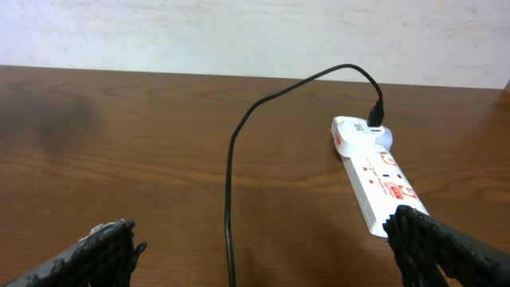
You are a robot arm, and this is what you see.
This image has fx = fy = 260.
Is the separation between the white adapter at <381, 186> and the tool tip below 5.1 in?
No

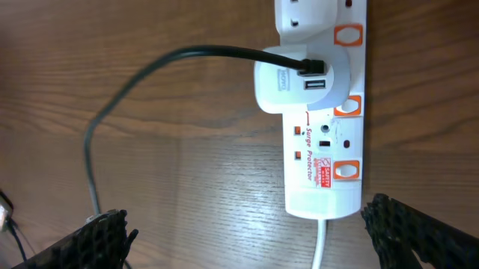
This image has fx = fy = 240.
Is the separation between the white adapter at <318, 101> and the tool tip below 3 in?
No

